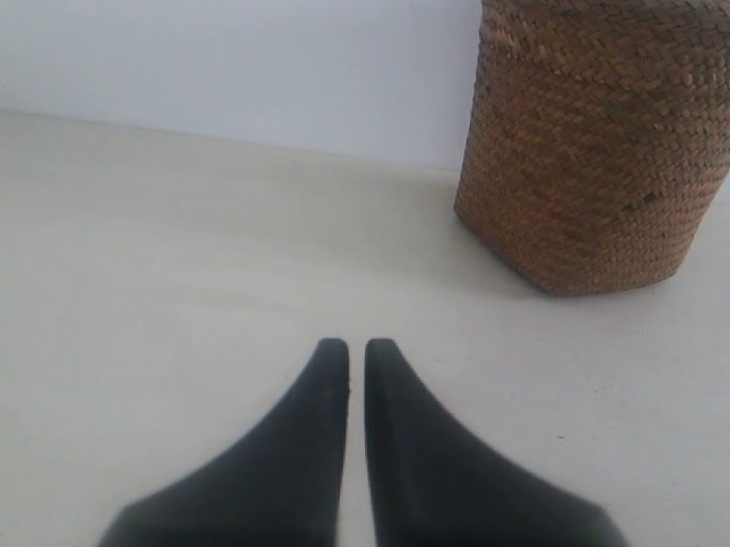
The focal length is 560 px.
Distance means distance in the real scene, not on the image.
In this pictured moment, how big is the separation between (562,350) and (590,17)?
237 mm

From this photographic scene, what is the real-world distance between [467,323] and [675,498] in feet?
0.571

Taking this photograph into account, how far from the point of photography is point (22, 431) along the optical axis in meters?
0.309

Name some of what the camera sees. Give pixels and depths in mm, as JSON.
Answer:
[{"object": "wicker basket", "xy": [599, 141], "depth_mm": 410}]

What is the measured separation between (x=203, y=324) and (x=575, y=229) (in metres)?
0.296

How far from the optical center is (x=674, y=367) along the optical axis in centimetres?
43.1

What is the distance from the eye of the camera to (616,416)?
381mm

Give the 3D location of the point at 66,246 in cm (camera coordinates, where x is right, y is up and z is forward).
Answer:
(-23.9, 0.1, 45.8)

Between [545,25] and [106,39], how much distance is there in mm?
455

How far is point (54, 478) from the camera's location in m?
0.289

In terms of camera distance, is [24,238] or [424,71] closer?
[24,238]

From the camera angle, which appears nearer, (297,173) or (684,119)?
(684,119)

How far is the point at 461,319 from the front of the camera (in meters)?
0.445

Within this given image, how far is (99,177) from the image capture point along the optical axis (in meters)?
0.561

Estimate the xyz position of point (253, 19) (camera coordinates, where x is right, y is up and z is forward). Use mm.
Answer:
(-112, 236, 583)

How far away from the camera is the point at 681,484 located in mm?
339

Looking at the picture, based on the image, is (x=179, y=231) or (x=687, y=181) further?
(x=179, y=231)

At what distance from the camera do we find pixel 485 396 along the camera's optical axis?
38.0 cm
